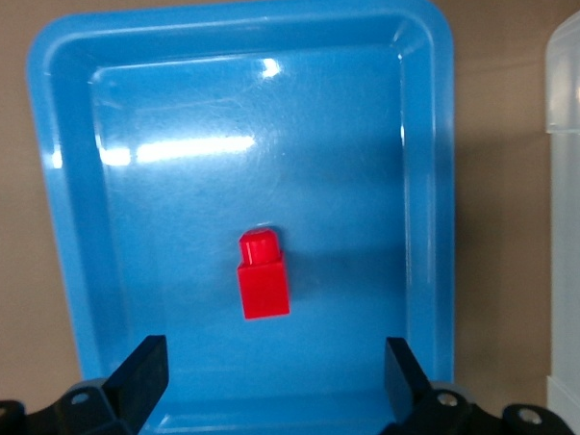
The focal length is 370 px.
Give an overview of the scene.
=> A shiny blue plastic tray sits on a brown surface with a small red block lying inside it. Two black gripper fingers reach in from the bottom corners, and part of a clear or whitish container shows along the right edge.
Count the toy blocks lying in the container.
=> There is one toy block in the container.
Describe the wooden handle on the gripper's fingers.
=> There is no wooden handle to see; the gripper's fingers are black and fixed with metal screws.
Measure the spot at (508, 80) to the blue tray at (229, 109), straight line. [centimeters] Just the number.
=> 20
